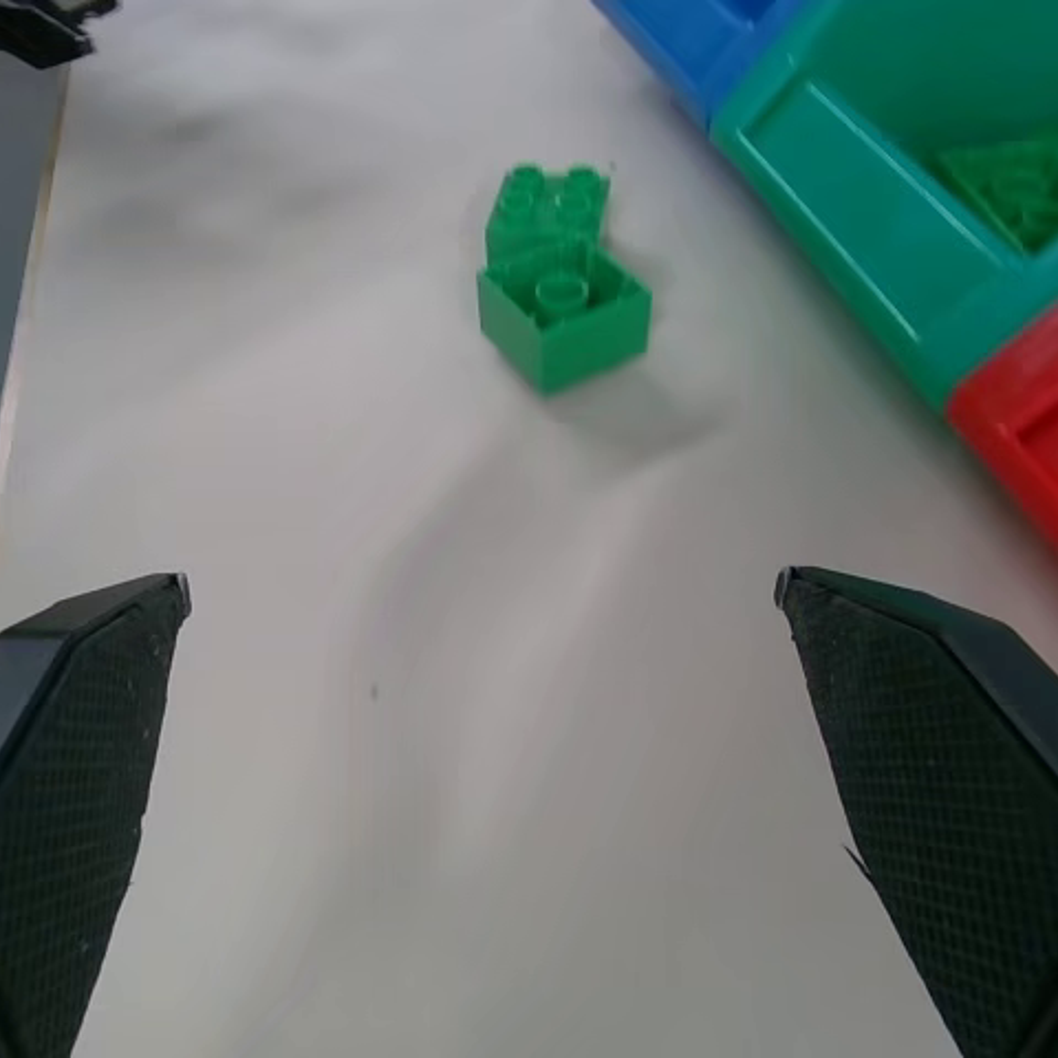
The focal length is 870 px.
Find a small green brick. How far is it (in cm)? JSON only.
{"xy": [563, 309], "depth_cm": 21.4}
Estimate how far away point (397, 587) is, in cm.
19.5
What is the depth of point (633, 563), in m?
0.20
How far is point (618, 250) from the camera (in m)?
0.27
